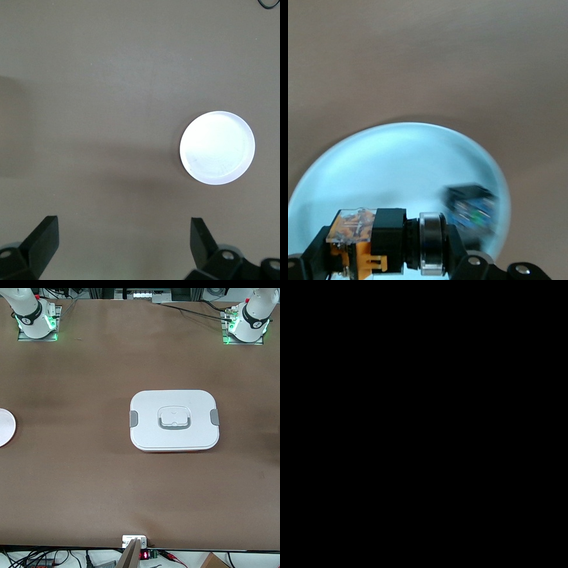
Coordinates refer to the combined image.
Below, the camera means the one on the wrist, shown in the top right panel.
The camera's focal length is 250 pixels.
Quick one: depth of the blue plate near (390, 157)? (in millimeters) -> It's 200 millimeters away.
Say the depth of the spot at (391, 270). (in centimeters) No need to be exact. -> 13 centimeters, roughly.
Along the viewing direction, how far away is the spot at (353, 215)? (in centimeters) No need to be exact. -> Close to 15 centimeters.
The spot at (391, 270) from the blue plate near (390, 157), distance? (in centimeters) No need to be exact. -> About 9 centimeters, straight-line.
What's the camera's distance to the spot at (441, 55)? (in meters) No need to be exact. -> The camera is 0.19 meters from the spot at (441, 55).
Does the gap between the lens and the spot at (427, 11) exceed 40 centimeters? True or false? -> False.
